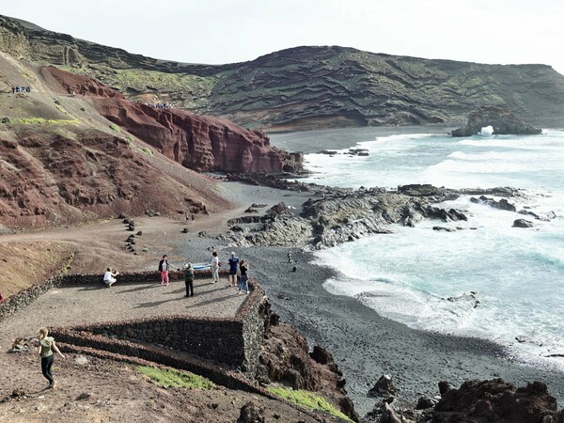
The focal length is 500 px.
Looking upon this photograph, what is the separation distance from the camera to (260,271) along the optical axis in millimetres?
32719

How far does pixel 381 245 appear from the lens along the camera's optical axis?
1593 inches

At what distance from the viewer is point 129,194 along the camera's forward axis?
4066cm

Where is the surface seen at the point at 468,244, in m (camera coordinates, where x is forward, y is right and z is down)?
(40.44, 14.95, 2.67)

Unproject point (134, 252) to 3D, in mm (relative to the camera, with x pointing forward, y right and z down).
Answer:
(31469, -9171, 2549)

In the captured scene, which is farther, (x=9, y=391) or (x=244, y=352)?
(x=244, y=352)

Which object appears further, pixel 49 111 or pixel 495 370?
pixel 49 111

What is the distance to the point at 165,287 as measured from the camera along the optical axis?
18.9m

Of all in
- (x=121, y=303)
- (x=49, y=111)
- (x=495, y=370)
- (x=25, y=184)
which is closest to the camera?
(x=121, y=303)

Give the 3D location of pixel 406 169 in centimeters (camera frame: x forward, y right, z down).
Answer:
(7744, 1911, -642)

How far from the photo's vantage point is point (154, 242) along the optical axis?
34.7m

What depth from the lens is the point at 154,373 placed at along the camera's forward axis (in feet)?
44.4

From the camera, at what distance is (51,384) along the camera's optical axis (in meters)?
11.5

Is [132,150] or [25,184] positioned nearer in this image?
[25,184]

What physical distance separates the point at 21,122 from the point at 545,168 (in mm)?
71346

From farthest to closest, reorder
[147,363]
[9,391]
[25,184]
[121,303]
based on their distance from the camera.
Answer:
[25,184] > [121,303] > [147,363] > [9,391]

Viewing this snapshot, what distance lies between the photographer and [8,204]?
3234 cm

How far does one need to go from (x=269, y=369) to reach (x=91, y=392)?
21.1 ft

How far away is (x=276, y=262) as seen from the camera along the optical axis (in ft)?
115

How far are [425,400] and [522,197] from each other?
44.2 metres

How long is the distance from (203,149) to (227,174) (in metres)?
4.69

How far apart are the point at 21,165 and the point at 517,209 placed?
45665 mm

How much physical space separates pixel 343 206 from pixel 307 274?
1509 centimetres
